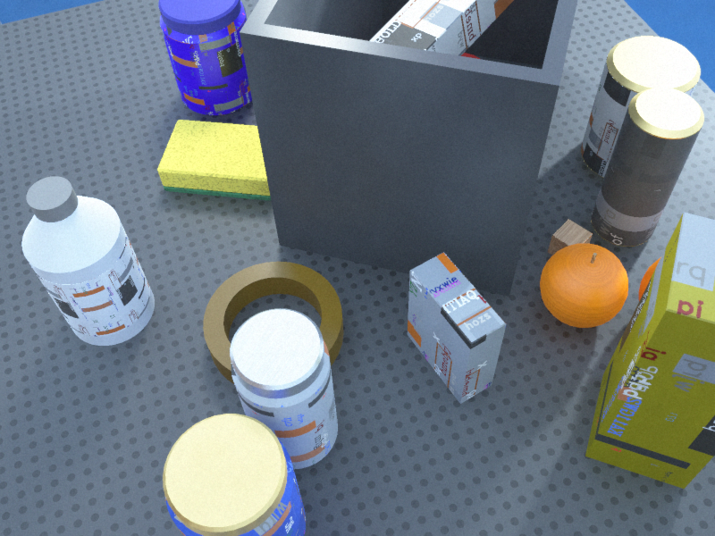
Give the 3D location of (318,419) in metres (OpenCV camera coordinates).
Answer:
(-0.025, 0.097, 0.484)

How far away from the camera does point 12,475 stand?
539 millimetres

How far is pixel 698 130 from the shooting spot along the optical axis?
539 millimetres

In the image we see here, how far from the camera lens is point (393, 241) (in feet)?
1.976

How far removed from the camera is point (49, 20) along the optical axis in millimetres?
854

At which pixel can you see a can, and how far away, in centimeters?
(645, 164), 56.0 centimeters

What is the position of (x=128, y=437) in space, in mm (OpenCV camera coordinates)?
(-168, 124, 554)

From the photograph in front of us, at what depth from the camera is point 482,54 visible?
0.786 metres

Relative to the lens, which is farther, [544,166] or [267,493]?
[544,166]

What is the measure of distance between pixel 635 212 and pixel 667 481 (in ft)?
0.684

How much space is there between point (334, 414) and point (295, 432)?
4.4 centimetres

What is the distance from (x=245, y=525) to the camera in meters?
0.407

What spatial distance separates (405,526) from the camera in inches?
20.06

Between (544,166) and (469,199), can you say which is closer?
(469,199)

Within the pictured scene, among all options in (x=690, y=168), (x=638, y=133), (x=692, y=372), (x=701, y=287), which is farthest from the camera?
(x=690, y=168)

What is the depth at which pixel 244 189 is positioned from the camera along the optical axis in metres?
0.676

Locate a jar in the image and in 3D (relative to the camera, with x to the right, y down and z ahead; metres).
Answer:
[287,381], at (-0.041, 0.066, 0.436)

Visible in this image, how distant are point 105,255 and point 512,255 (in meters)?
0.298

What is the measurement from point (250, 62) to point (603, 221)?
322 millimetres
